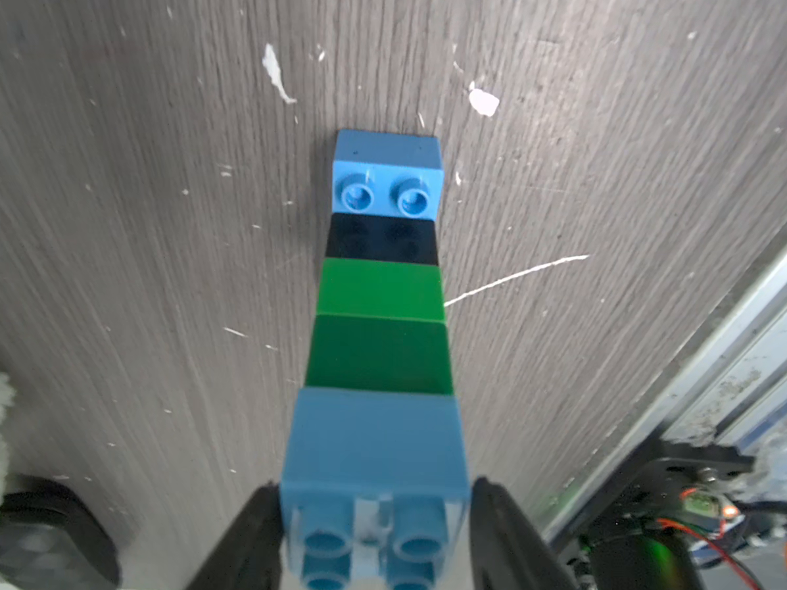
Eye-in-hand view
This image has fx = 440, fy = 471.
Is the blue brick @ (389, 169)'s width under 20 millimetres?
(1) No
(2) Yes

(1)

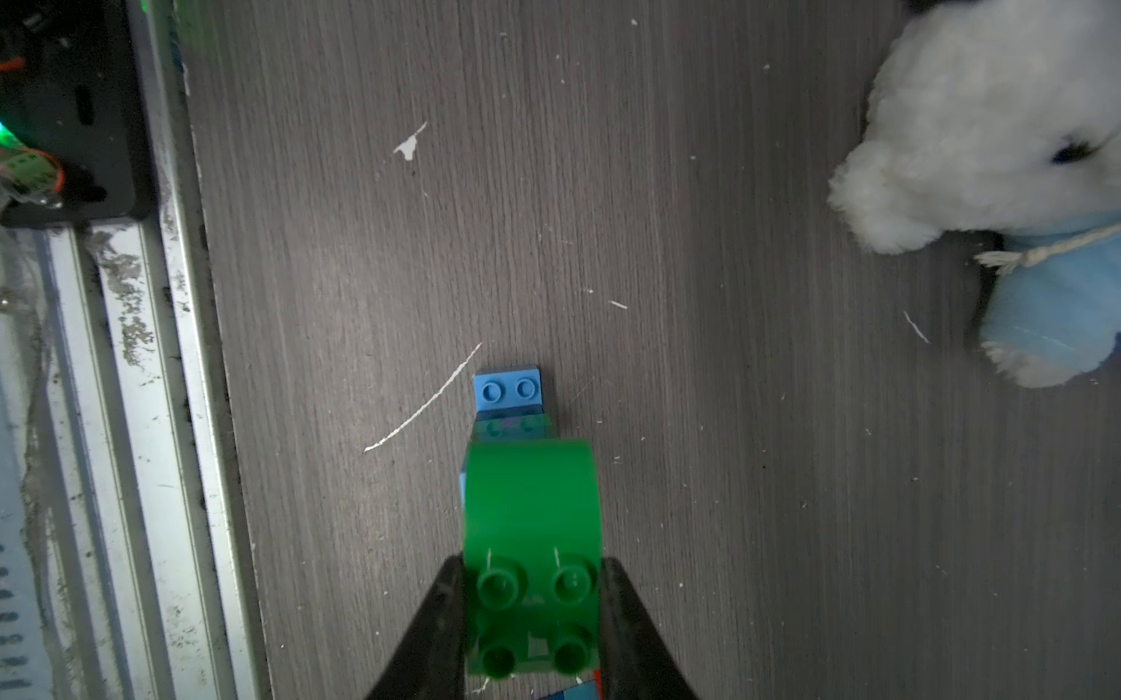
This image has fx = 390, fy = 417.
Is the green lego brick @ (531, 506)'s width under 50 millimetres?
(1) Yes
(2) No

(1)

